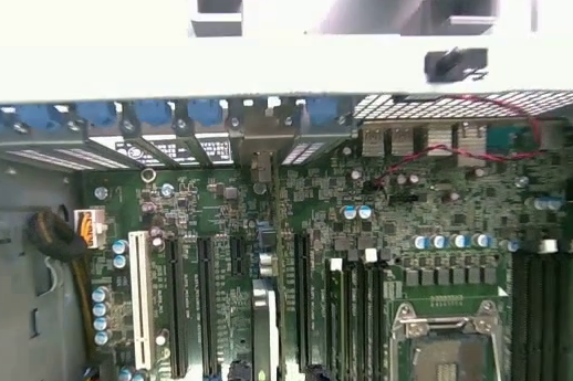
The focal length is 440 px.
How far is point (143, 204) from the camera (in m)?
0.27
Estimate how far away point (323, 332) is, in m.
0.28
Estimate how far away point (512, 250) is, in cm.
28.0
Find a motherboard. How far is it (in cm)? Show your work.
Position in the image: (358, 265)
Opposite edges: (100, 349), (571, 275)
Size in the image = √((571 − 100)² + (349 − 275)²) = 477 px
Actual size ≈ 31.3 cm
Depth = focal length × actual size / size in the image = 440 × 31.3 / 477 = 28.9 cm
